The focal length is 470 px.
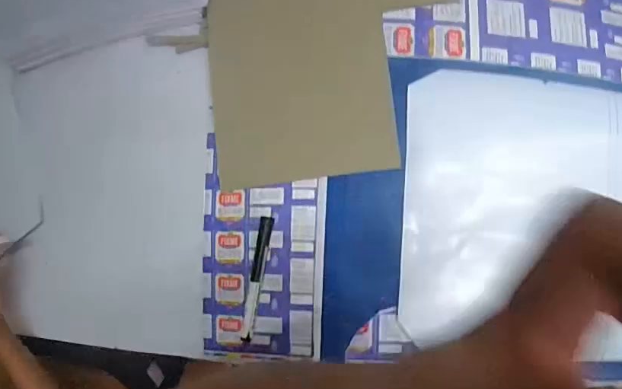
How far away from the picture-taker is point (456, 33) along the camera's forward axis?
509 mm

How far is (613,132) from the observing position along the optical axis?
0.45m

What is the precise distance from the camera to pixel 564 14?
0.49 m

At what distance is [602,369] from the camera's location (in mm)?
484

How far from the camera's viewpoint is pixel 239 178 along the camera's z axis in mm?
543

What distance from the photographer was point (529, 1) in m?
0.50

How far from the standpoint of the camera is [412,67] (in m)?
0.51

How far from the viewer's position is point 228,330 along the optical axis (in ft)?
1.73

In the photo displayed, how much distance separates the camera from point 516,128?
47.9 centimetres
